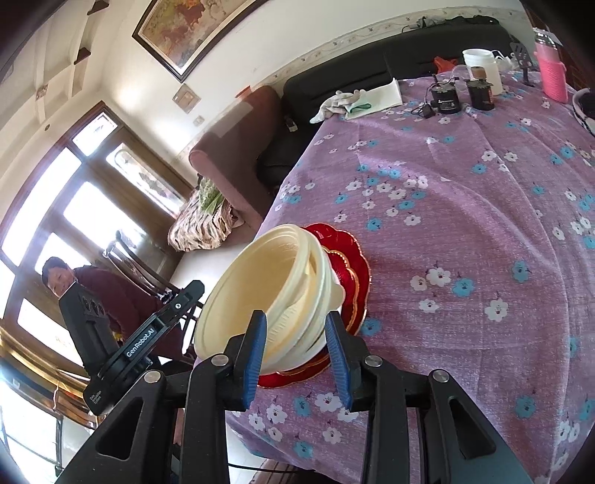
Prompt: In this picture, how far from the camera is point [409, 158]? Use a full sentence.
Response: In this image, the depth of point [409, 158] is roughly 32.0 cm.

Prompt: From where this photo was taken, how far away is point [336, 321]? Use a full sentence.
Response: From the viewpoint of this photo, point [336, 321] is 10.5 cm away.

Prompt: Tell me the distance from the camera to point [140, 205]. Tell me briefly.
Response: The depth at point [140, 205] is 259.1 cm.

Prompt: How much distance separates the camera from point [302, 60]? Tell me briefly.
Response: The distance between the lens and point [302, 60] is 129.4 cm.

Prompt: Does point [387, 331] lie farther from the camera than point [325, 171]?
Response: no

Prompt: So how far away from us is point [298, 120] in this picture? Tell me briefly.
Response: From the lens, point [298, 120] is about 150.7 cm away.

